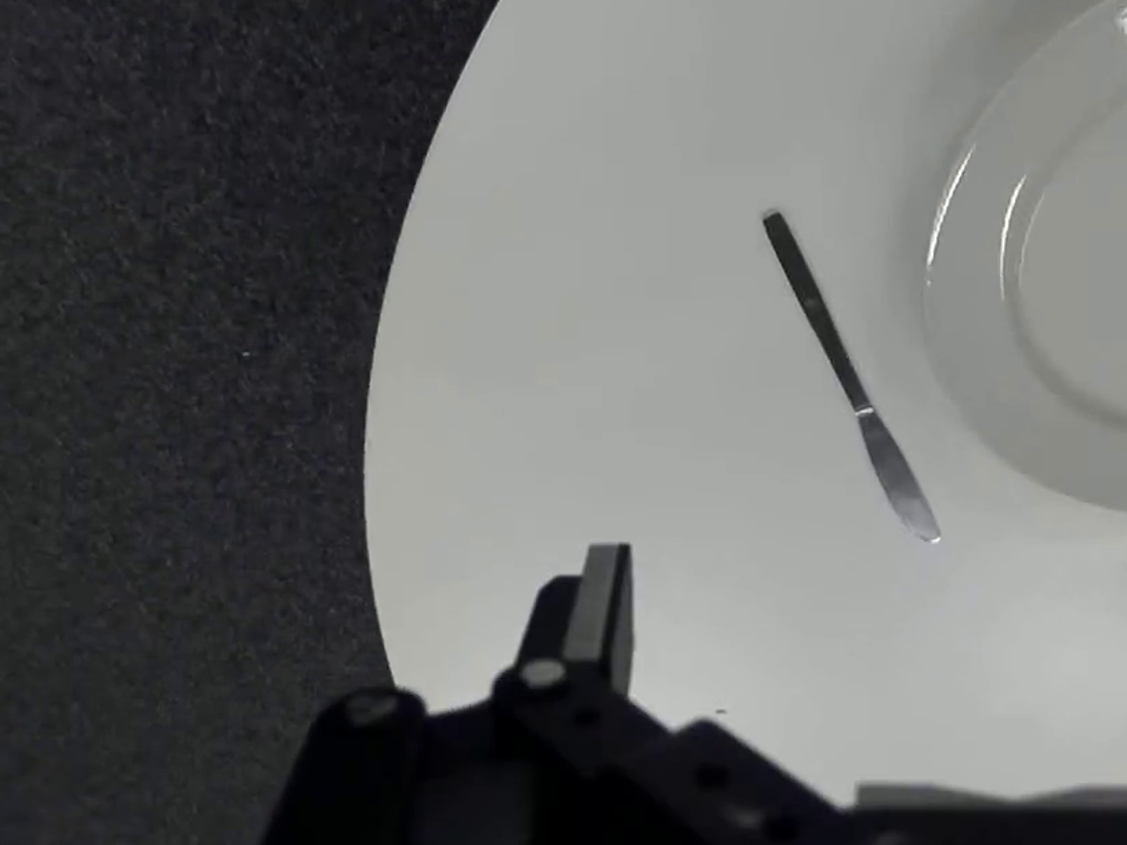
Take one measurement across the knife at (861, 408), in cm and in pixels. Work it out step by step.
True size ≈ 19.9 cm
Edge pixels: (765, 215), (928, 541)
Size in the image = √((928 − 765)² + (541 − 215)²) = 364 px
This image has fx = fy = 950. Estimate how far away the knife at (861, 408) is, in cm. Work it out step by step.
Distance = focal length × true size / size in the image = 950 × 19.9 / 364 = 51.9 cm
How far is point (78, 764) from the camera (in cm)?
179.9
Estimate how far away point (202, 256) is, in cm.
129.1
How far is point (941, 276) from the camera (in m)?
0.447
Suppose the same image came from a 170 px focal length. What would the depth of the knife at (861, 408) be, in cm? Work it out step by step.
Distance = focal length × true size / size in the image = 170 × 19.9 / 364 = 9.3 cm
